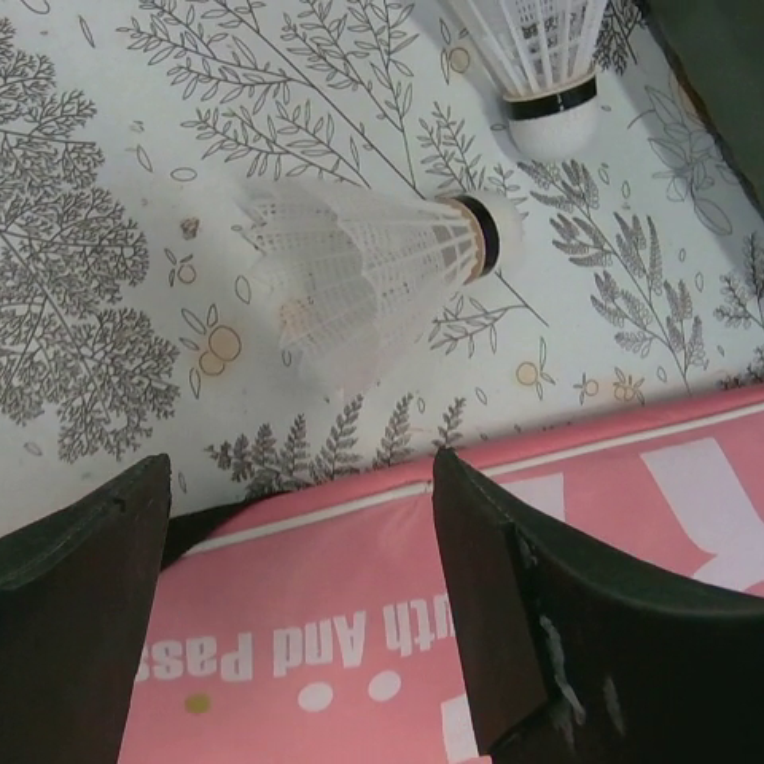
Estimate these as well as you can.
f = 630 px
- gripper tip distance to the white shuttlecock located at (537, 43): 5.3 in.
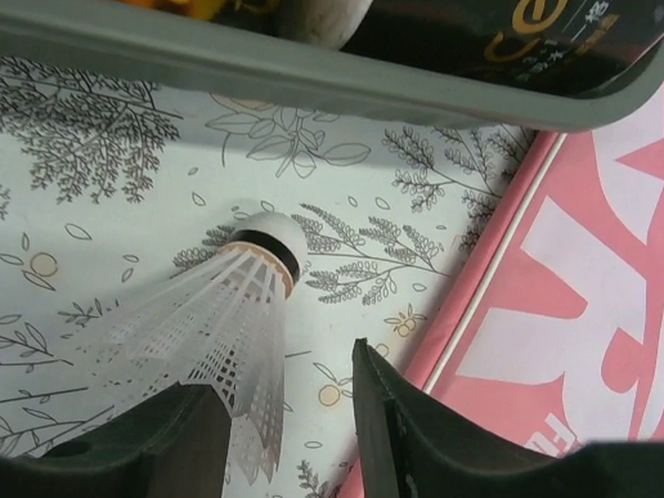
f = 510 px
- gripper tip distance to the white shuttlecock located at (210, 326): 1.2 in.
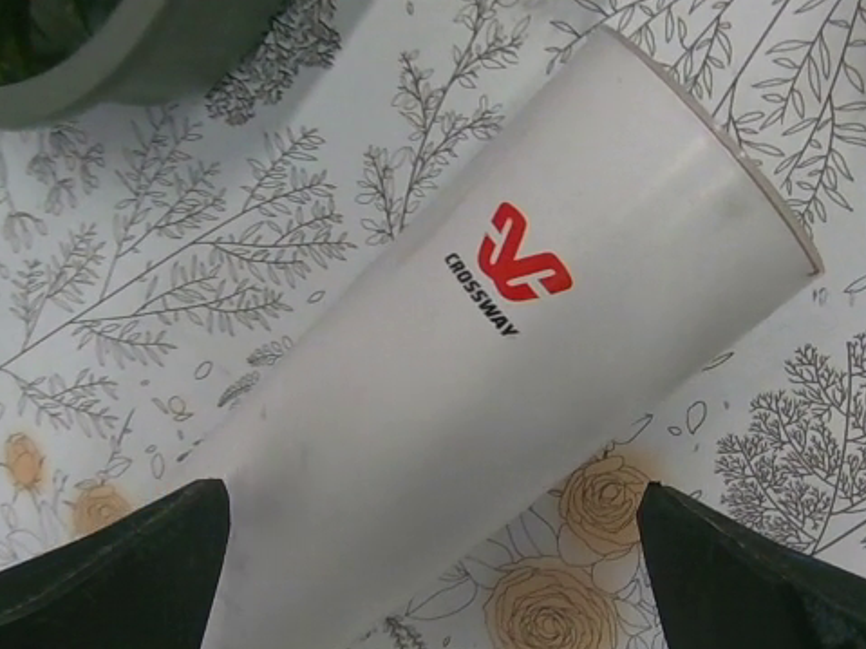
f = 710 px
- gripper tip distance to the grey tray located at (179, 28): 4.6 in.
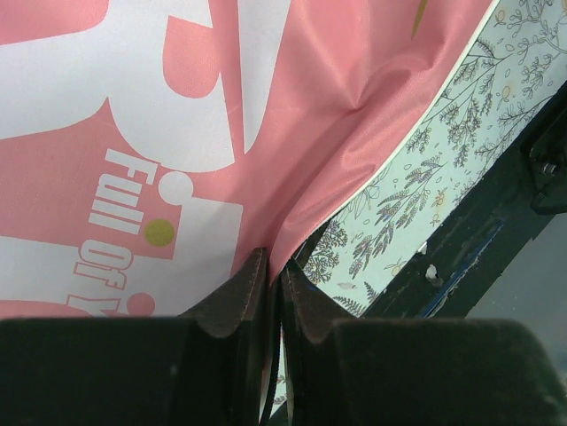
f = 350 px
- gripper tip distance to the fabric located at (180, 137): 2.5 in.
